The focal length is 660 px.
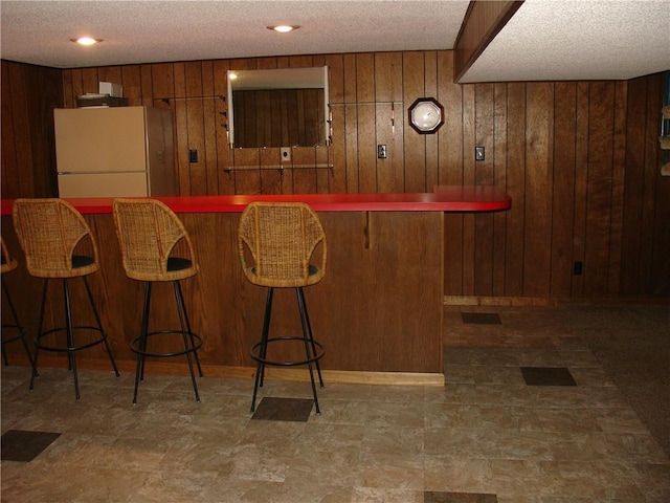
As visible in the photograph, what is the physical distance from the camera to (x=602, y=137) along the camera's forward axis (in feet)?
16.4

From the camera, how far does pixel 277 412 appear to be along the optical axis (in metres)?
3.17

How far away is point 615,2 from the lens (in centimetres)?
244

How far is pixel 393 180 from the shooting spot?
519 cm

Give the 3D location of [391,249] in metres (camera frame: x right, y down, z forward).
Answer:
(0.29, -0.01, 3.41)

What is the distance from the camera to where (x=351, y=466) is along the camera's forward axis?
8.66ft

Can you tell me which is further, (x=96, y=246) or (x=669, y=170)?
(x=669, y=170)

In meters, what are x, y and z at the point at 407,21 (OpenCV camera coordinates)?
(0.44, -1.38, 3.96)

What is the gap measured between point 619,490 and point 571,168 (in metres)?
3.14

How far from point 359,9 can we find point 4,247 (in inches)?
89.6

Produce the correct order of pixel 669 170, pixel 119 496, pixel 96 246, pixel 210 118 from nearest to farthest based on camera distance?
pixel 119 496, pixel 96 246, pixel 669 170, pixel 210 118

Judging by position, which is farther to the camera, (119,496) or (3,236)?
(3,236)

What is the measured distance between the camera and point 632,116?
4.93 meters

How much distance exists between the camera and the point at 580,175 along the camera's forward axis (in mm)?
5055

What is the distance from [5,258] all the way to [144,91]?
2.33 metres

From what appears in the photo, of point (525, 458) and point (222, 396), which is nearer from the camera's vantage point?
point (525, 458)

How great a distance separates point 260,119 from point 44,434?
9.81 ft

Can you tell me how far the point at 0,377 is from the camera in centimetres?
368

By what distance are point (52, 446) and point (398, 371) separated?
5.56 feet

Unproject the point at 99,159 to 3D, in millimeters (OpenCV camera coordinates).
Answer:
(-1805, -704, 5086)

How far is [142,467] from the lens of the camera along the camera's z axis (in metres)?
2.66

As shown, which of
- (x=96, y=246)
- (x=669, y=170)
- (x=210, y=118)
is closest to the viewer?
(x=96, y=246)

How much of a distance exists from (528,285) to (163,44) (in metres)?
3.25
